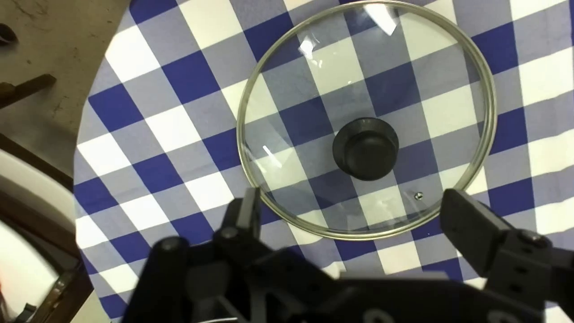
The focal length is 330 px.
Say how far the black knob at (370, 153) is from the lid at (367, 107). (in cm) Roughly is fine. Format: JSON Answer: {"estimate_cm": 6}
quick q: the checkered table at (148, 197) under 27 cm from the cam? Format: JSON Answer: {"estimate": false}
Which one's further back, the black knob at (370, 153) or the point at (90, 30)? Format: JSON Answer: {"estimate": "point at (90, 30)"}
The point at (70, 223) vs the lid at (367, 107): is the first one farther from the camera? Format: JSON Answer: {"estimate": true}
Judging from the image, how far is the checkered table at (148, 197) from the point at (220, 98) (cm)? Roughly is fine. Format: JSON Answer: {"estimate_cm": 15}
What's the camera depth reading for the point at (58, 176) (cm)? Roughly is fine. Format: JSON Answer: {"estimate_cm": 82}
For the log: distance between the point at (491, 59) and the point at (386, 140) (cm)? Roughly is fine. Format: JSON Answer: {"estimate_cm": 12}
